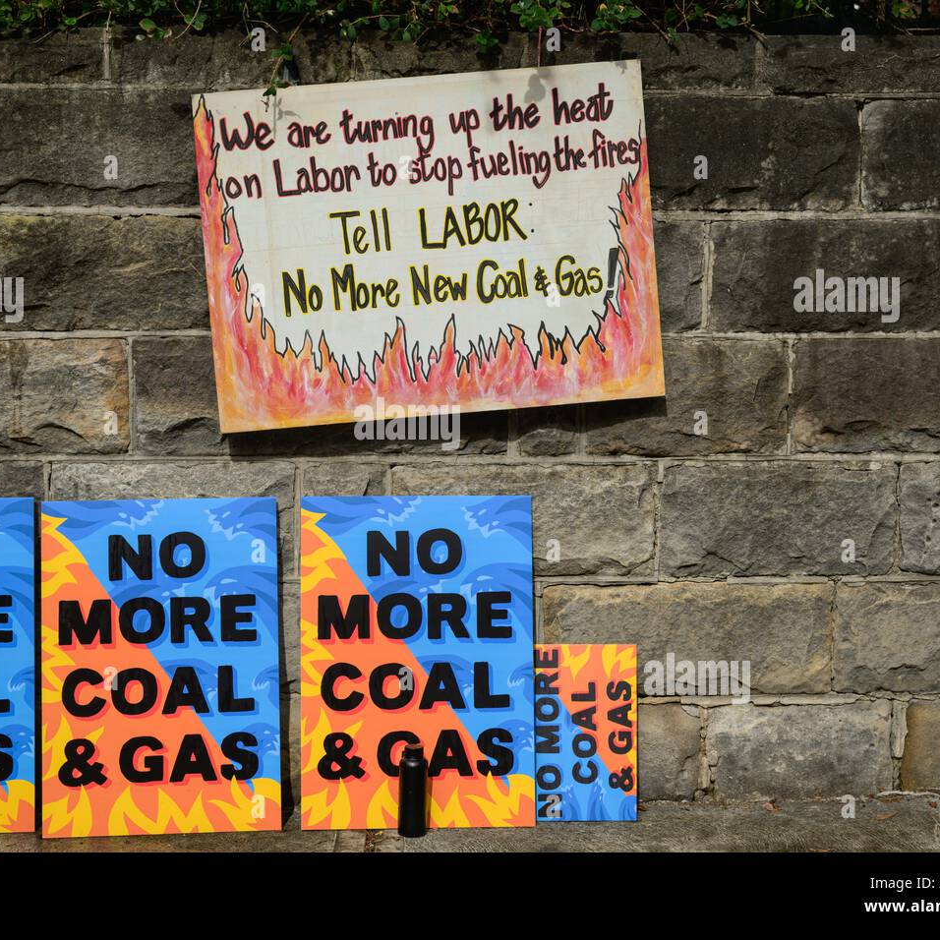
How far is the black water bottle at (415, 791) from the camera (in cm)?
312.5
